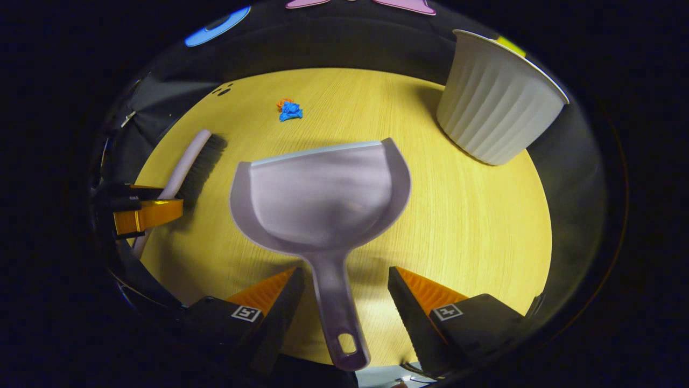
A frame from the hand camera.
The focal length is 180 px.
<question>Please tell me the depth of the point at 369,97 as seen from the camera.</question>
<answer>I'd estimate 306 millimeters.</answer>
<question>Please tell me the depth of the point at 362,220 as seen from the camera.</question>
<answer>I'd estimate 186 millimeters.</answer>
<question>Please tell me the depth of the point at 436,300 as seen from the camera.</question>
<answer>I'd estimate 80 millimeters.</answer>
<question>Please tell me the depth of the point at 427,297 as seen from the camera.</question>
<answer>I'd estimate 86 millimeters.</answer>
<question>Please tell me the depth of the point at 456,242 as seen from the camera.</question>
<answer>I'd estimate 173 millimeters.</answer>
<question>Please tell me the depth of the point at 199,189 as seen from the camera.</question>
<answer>I'd estimate 215 millimeters.</answer>
